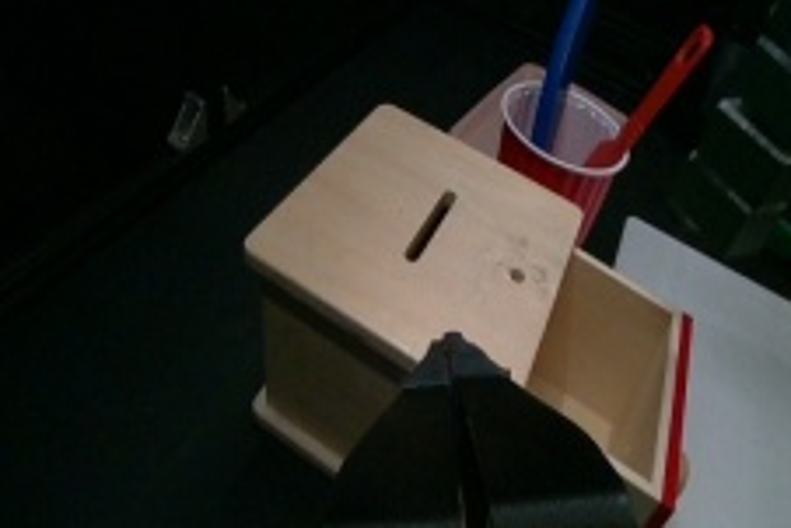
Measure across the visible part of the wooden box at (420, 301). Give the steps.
Physical span ≈ 20.6 cm
Edge pixels: (249, 265), (680, 356)
Span in pixels = √((680 - 249)² + (356 - 265)²) = 441 px
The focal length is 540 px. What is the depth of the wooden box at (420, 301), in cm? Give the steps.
Distance = focal length · physical span / span in pixels = 540 · 20.6 / 441 = 25.2 cm
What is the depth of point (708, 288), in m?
0.442
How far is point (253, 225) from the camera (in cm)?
39.3
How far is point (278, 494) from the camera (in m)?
0.275
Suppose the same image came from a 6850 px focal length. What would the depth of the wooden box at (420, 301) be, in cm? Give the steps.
Distance = focal length · physical span / span in pixels = 6850 · 20.6 / 441 = 320.0 cm
